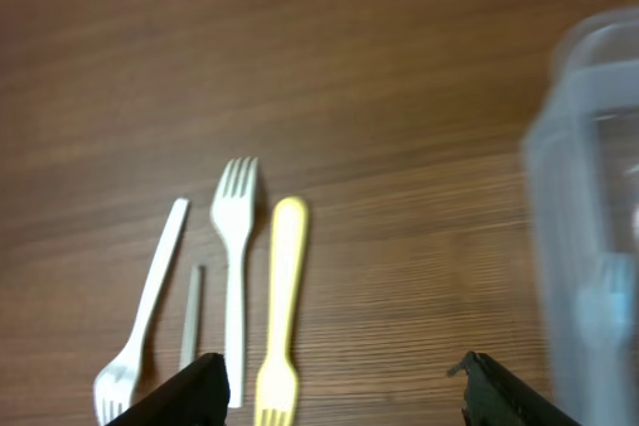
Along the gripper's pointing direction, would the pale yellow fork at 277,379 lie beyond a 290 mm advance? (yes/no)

no

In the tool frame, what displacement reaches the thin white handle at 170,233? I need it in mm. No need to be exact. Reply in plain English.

Go 128 mm left, 60 mm down and 188 mm forward.

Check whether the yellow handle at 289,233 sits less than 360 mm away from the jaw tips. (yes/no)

yes

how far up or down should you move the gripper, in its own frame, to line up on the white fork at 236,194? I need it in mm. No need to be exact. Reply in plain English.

In the end effector's frame, the vertical correction needed to align with the white fork at 236,194 is 30 mm down.

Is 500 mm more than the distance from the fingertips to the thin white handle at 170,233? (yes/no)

yes

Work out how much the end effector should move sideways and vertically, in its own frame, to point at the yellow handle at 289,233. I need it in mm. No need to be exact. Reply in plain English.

The alignment correction needed for the yellow handle at 289,233 in the gripper's frame is 40 mm left and 53 mm down.

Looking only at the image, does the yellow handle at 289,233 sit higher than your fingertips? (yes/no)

Yes.

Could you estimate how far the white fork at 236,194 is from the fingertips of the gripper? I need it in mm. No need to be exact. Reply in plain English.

Estimated at 207 mm.

